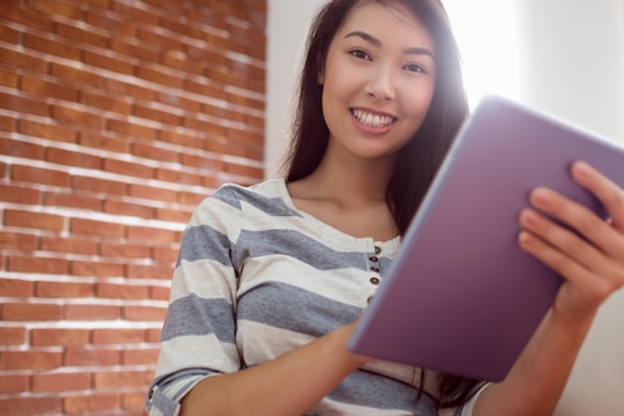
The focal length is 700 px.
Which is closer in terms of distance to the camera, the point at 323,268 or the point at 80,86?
the point at 323,268

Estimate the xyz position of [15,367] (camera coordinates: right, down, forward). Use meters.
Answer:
(-0.99, 0.53, 2.36)

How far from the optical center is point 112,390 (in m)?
2.61

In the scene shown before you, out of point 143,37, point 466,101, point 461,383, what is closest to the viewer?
point 461,383

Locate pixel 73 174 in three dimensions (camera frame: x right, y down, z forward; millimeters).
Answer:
(-872, -124, 2567)

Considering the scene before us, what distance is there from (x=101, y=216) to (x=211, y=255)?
6.08 ft

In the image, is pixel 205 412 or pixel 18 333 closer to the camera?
pixel 205 412

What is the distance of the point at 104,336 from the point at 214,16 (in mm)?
1493

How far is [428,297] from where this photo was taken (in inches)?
23.5

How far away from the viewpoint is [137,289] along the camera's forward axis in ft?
8.91

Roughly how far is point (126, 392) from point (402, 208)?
1929 millimetres

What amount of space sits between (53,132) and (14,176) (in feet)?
0.72

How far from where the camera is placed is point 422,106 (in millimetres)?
1002

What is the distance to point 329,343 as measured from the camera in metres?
0.69

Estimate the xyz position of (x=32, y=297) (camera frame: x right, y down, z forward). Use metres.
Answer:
(-0.96, 0.31, 2.41)

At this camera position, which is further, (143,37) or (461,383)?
(143,37)

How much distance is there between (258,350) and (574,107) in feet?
6.32

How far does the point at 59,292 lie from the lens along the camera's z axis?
2.49 metres

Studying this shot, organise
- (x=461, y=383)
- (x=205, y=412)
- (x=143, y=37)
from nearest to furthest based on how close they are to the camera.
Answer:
(x=205, y=412), (x=461, y=383), (x=143, y=37)

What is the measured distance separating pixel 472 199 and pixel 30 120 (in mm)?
2251

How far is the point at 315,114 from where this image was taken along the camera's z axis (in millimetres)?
1174

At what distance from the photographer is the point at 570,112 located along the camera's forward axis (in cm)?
243

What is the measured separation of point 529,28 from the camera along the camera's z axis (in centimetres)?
259
